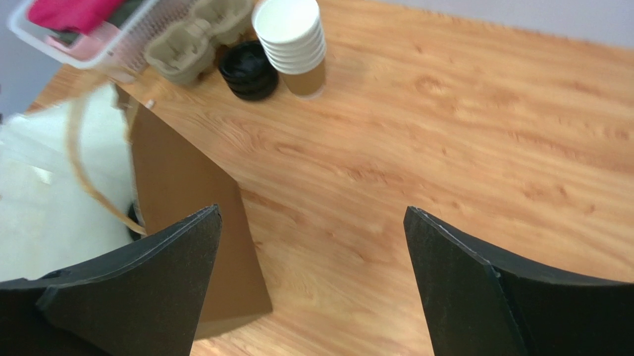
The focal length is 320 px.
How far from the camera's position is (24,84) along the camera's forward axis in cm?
67.4

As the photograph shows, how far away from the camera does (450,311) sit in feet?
0.328

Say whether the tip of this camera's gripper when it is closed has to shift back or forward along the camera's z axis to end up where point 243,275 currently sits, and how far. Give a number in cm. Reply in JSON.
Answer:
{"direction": "forward", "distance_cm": 24.2}

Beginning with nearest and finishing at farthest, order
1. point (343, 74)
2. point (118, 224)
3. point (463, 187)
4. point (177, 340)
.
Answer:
point (177, 340) → point (118, 224) → point (463, 187) → point (343, 74)

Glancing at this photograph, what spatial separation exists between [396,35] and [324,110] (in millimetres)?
195

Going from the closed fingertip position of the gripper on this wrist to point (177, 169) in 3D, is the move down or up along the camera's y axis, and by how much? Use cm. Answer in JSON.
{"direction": "up", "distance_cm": 2.5}

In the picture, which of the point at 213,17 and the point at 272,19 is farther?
the point at 213,17

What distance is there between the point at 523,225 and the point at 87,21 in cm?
72.8

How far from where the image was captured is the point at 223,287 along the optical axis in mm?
322

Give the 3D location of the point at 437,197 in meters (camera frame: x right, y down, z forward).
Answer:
(0.179, 0.029, 0.460)

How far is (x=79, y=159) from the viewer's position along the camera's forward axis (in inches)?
13.36

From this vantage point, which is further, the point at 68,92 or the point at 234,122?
the point at 68,92

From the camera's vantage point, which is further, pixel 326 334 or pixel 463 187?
pixel 463 187

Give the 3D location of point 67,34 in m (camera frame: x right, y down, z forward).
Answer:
(-0.429, -0.249, 0.552)

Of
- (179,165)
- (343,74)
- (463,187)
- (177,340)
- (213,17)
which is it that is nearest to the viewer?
(177,340)

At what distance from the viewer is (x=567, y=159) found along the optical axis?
44.7cm

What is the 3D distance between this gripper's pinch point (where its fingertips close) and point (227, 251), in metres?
0.251

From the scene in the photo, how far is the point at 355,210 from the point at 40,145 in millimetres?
376

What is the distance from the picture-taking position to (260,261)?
47.0 cm

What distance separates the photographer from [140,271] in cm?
8.2

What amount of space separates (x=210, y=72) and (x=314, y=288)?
1.449 ft

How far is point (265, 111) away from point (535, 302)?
53.4 centimetres

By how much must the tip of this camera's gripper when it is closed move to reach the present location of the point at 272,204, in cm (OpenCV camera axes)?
(-6.2, 2.6, 34.9)

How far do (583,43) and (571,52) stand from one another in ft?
0.080

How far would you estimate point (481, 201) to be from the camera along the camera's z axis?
44.7 cm

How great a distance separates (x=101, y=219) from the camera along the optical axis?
366mm

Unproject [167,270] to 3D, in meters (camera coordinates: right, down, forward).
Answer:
(-0.045, 0.029, 0.097)
